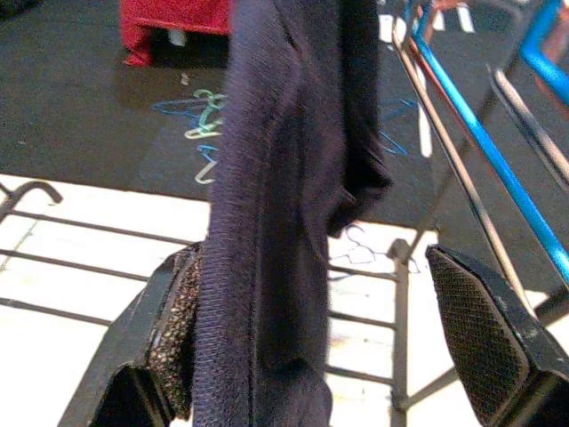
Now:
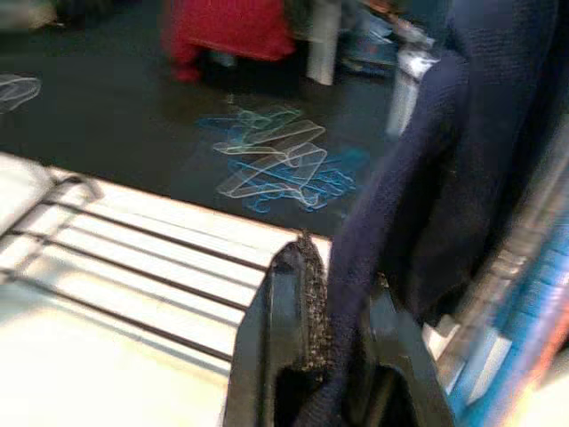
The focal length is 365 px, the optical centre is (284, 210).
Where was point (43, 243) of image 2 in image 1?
[6, 257]
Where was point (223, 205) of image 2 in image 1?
[193, 192]
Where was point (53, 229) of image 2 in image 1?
[15, 241]
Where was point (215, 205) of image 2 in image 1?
[185, 194]
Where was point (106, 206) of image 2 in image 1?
[68, 209]
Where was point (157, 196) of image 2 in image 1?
[122, 191]
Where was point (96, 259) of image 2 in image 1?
[67, 265]
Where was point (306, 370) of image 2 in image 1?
on the gripper
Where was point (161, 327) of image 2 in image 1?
hidden
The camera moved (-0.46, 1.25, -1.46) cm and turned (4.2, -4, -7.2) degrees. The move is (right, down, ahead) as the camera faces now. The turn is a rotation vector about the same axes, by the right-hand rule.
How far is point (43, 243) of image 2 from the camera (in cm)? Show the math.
In image 1: (6, 257)
Lens distortion: small
Without the rotation = (6, 257) rotated by (-4.2, 4, 7.2) degrees = (37, 249)
Parallax in x = 37 - 43 = -6 px, too small to triangulate
Estimated depth ~ 94.2 cm
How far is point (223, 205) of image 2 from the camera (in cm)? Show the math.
In image 1: (193, 192)
Lens distortion: small
Without the rotation = (193, 192) rotated by (-4.2, 4, 7.2) degrees = (221, 209)
Parallax in y = 209 - 205 = 4 px, too small to triangulate
Estimated depth ~ 102.7 cm
